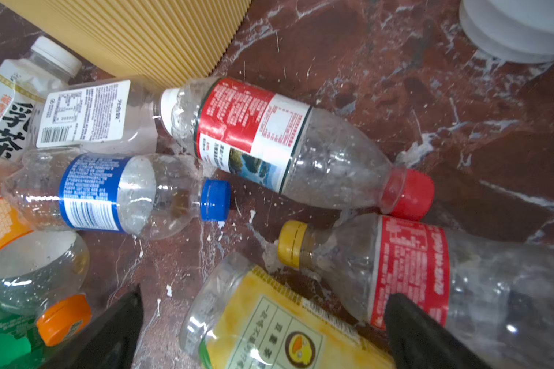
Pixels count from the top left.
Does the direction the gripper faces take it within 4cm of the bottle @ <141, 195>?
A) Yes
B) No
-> B) No
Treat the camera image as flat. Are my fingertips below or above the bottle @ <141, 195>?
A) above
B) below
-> B) below
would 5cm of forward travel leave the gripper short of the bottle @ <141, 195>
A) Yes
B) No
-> A) Yes
